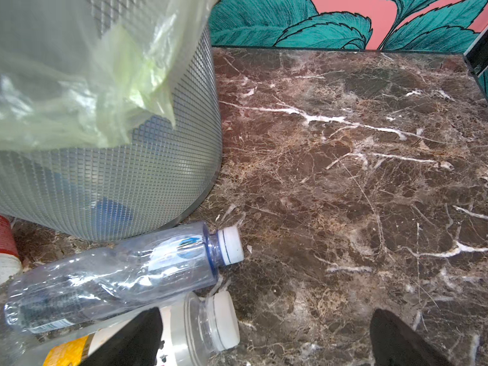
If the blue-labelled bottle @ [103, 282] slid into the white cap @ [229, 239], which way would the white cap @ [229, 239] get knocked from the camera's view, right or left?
right
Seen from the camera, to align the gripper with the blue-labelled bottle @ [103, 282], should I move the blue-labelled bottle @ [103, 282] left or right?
right
